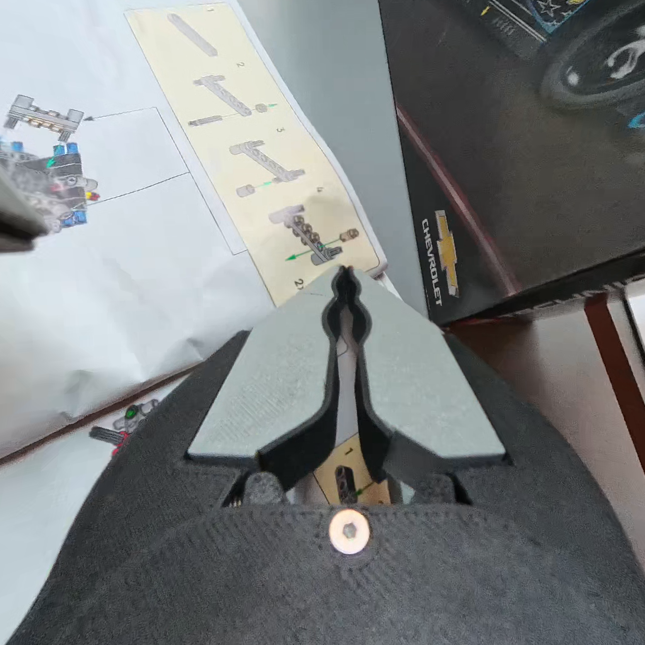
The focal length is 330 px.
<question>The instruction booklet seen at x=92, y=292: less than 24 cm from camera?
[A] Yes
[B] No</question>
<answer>A</answer>
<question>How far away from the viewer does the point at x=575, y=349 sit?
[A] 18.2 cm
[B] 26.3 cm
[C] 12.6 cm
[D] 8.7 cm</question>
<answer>A</answer>
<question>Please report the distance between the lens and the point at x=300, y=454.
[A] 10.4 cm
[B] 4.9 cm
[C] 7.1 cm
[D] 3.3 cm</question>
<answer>C</answer>
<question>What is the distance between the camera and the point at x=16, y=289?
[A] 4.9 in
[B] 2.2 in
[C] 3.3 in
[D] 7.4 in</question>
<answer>A</answer>
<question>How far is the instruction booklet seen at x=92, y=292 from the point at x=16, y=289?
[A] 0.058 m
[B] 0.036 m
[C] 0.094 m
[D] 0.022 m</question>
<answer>D</answer>
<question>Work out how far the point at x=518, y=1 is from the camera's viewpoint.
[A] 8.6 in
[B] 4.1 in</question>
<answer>B</answer>
